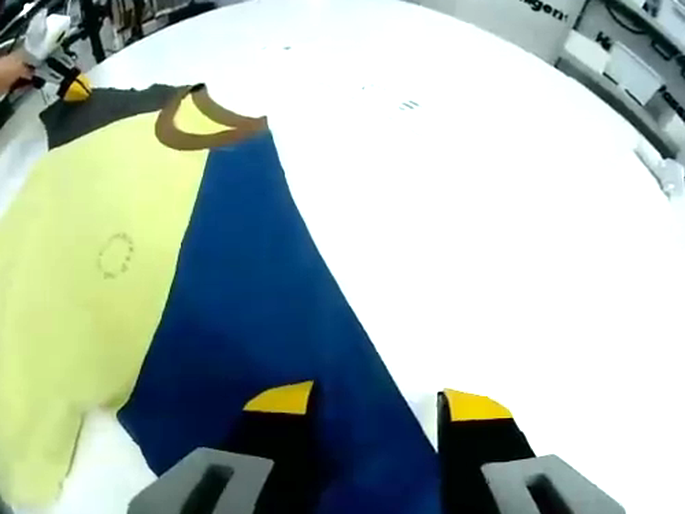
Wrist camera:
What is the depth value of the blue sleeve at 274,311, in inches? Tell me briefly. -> Close to 5.5 inches.
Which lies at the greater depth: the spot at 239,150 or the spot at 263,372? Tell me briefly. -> Farther: the spot at 239,150
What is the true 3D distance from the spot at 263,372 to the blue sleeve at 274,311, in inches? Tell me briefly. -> The distance is about 1.2 inches.
